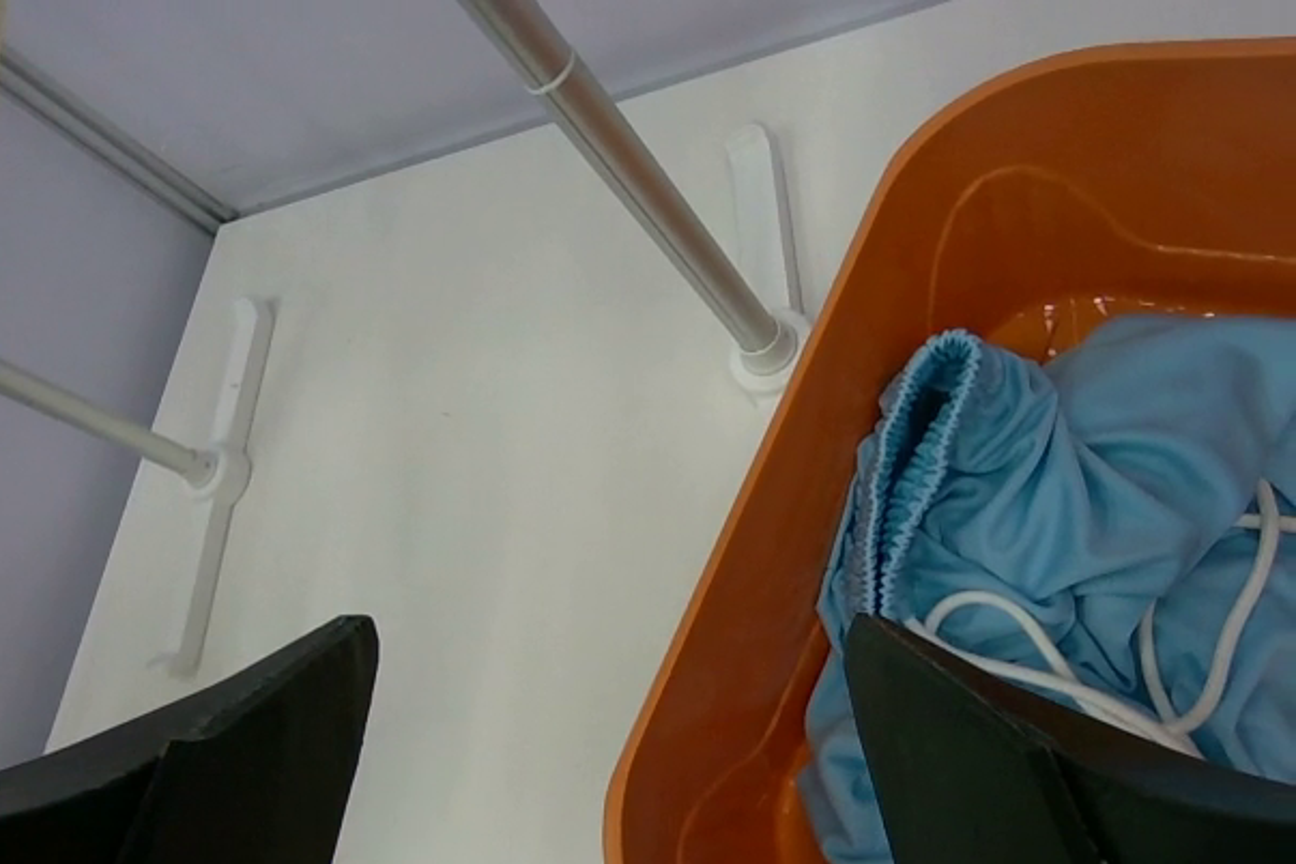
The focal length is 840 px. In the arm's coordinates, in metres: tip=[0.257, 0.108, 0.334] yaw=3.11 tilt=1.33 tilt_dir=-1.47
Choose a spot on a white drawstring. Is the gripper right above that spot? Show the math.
White drawstring: at (1178, 729)
Spot straight below the gripper: (929, 801)
Gap right in the picture ≈ 0.104 m
Gap up in the picture ≈ 0.011 m
Picture right, in the arm's axes = (cos(yaw), sin(yaw)) = (cos(3.11), sin(3.11)) = (-1.000, 0.032)
Picture up, in the arm's axes = (-sin(yaw), cos(yaw)) = (-0.032, -1.000)
Move = gap right × picture right + gap up × picture up = 0.104 × (-1.000, 0.032) + 0.011 × (-0.032, -1.000) = (-0.104, -0.008) m
Goal = tip + move = (0.257, 0.108) + (-0.104, -0.008) = (0.153, 0.100) m
Length of the move = √((-0.104)² + (-0.008)²) = 0.104 m
Lined up (within 0.02 m)? 0.104 ≥ 0.02, so no
